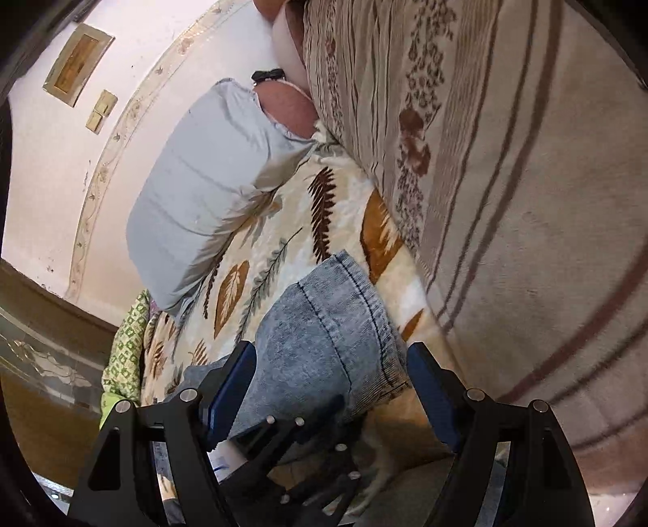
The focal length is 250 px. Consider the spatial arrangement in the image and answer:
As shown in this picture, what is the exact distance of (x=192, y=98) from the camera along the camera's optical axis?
2.067ft

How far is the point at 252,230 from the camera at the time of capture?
1.890 feet

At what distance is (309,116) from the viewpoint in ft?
1.88

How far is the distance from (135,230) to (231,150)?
455 millimetres

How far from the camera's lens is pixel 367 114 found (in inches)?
9.56

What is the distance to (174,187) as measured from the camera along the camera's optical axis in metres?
0.56

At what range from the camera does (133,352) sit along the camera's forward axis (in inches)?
29.45

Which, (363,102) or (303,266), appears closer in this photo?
(363,102)

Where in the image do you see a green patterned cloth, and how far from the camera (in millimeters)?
(126, 349), 731 millimeters

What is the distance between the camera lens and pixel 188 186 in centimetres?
54.7

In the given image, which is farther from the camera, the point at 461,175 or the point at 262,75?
the point at 262,75

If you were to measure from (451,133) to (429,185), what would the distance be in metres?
0.05

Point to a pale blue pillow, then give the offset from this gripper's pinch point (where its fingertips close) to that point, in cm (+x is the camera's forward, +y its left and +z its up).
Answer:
(203, 191), offset (41.1, 31.3, 25.1)

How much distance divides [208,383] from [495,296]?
14.4 centimetres

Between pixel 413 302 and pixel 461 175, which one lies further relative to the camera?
pixel 413 302

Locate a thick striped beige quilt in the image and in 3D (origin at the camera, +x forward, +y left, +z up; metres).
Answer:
(506, 203), at (0.091, -0.084, 0.035)

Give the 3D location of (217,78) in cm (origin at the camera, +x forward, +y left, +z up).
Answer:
(61.2, 39.5, 71.0)

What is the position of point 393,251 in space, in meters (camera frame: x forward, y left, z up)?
(0.270, -0.073, 0.028)

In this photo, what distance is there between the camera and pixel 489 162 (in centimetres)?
9.4

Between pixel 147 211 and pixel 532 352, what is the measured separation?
0.87 meters
